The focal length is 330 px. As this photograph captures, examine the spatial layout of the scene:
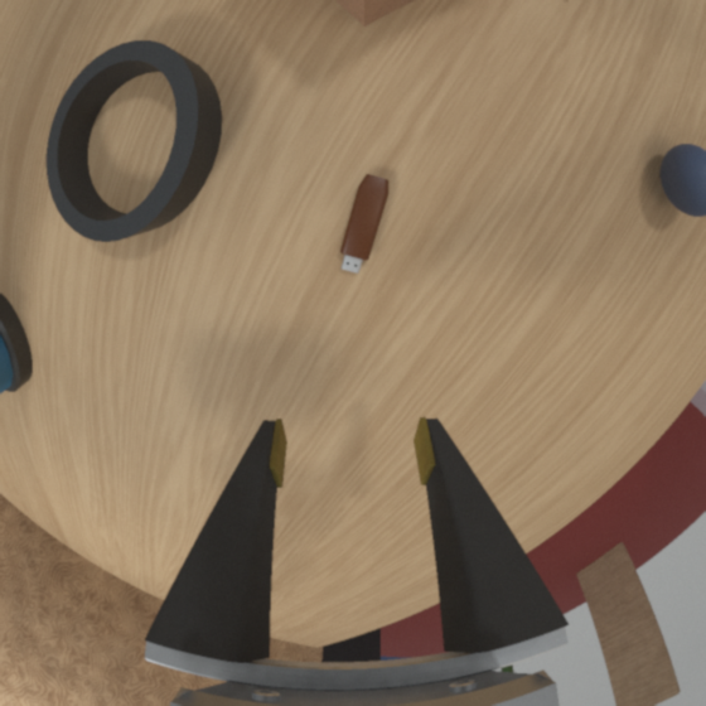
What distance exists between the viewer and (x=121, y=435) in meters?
0.21

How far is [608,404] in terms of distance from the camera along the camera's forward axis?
0.581 ft

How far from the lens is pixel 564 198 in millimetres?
123

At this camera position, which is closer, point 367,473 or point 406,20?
point 406,20

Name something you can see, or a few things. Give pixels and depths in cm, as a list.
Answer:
- ball (678, 182): 8.8 cm
- plug (363, 222): 13.0 cm

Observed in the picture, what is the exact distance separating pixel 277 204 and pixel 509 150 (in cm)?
10.7

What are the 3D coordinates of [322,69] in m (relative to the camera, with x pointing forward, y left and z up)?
(0.104, 0.013, 0.120)

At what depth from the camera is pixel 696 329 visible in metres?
0.15

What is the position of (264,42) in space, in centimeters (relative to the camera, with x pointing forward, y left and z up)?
(9.6, 3.9, 13.7)

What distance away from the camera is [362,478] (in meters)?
0.21

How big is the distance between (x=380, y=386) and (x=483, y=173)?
11.8cm

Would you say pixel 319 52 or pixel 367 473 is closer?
pixel 319 52

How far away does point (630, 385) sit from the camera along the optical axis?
0.17 meters

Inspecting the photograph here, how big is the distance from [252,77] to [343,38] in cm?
4.3

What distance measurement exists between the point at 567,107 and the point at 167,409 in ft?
0.93

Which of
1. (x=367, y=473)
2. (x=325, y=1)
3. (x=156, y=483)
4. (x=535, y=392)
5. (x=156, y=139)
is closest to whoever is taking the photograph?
(x=325, y=1)

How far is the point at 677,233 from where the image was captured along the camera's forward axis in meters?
0.12

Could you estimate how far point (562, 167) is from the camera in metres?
0.12
